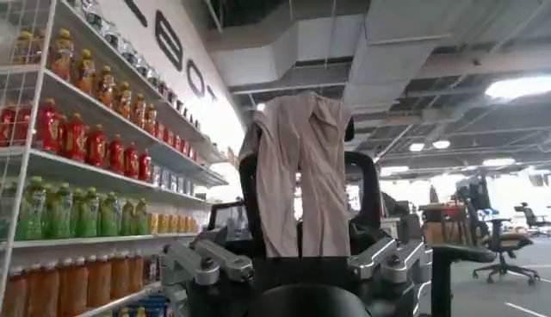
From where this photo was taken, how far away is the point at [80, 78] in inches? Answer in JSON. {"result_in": 11.3}
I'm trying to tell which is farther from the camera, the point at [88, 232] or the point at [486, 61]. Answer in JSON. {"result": "point at [486, 61]"}
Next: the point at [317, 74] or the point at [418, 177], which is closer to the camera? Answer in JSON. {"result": "point at [317, 74]"}
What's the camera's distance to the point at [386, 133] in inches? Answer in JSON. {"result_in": 56.1}
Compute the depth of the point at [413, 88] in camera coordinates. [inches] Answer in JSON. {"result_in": 42.8}
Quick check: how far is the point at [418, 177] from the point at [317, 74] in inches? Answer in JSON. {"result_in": 29.5}
